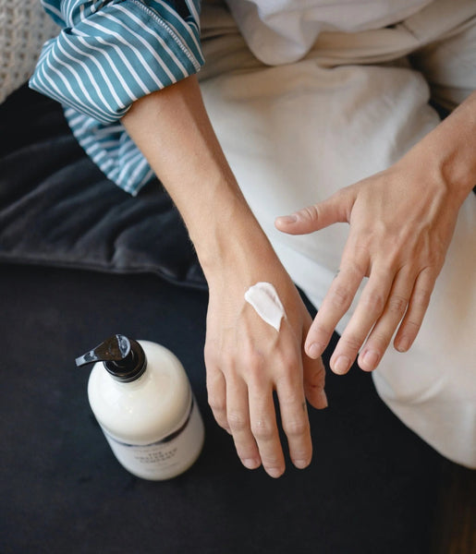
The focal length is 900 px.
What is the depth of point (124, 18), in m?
0.690
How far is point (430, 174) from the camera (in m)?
0.721
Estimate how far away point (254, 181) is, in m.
0.802
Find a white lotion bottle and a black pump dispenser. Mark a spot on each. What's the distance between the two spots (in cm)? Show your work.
White lotion bottle: pixel (144, 406), depth ≈ 69.6 cm
Black pump dispenser: pixel (117, 357), depth ≈ 65.1 cm
Difference in the image plane ≈ 4.4 cm
Depth difference = 69.6 − 65.1 = 4.5 cm
Distance = √(difference in the image plane² + depth difference²) = √(4.4² + 4.5²) = 6.3 cm
